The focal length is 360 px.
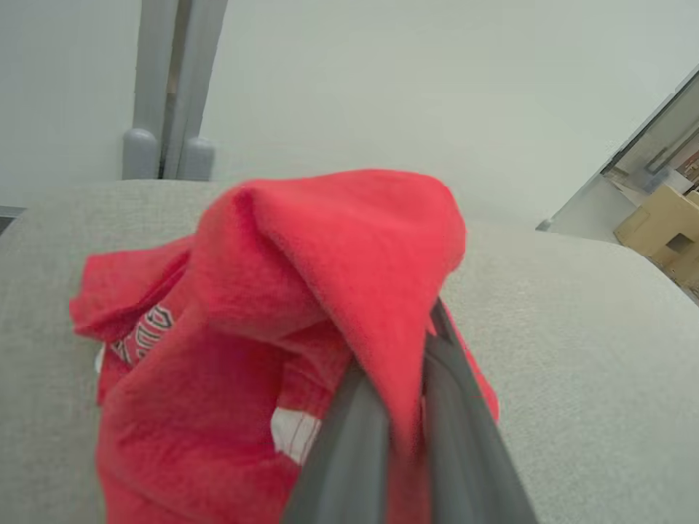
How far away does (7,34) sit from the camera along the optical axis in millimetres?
402

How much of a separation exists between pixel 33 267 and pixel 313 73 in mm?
431

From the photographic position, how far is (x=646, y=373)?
1.253 ft

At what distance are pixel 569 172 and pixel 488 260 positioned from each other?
0.699m

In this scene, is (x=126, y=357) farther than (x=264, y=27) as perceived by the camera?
No

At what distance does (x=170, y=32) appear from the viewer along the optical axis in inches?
17.72

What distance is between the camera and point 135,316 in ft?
0.574

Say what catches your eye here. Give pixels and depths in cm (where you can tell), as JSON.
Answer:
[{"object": "grey seat", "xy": [621, 350], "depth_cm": 39.2}, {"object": "red jersey", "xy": [220, 306]}]

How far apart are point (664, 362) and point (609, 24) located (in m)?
0.607

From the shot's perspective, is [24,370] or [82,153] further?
[82,153]

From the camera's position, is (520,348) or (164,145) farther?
(164,145)

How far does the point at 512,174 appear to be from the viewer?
2.748 ft

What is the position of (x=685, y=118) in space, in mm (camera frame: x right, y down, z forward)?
(3273, -1415, 3030)

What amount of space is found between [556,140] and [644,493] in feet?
2.499

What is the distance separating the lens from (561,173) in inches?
35.26

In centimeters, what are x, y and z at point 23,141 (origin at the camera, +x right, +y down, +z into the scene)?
(-41.4, -15.4, 48.9)

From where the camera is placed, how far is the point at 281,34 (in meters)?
0.483

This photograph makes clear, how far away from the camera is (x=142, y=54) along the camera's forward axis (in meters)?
0.457
